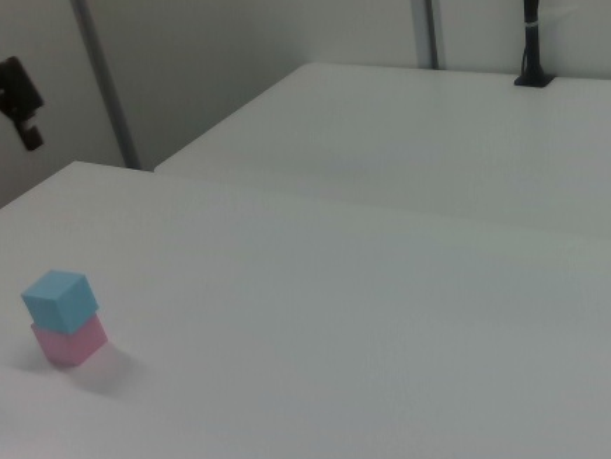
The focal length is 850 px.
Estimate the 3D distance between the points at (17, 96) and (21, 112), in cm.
1.9
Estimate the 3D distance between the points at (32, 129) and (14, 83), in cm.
6.0
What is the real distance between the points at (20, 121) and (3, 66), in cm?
6.6
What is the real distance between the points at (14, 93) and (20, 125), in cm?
4.6
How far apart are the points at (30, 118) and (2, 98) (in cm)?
3.4
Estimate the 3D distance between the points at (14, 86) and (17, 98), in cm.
1.3
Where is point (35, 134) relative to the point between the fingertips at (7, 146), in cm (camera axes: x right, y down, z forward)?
4.7, -1.0, -3.3
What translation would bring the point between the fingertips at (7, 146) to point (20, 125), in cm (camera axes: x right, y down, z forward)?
3.5, -1.8, -4.4
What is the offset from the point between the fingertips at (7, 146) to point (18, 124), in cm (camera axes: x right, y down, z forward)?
3.4, -1.9, -4.6
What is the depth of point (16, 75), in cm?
91.2
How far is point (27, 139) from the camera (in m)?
0.953
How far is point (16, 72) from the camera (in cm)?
91.2
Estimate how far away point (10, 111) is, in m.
0.929
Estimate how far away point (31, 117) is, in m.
0.947
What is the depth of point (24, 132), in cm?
94.9
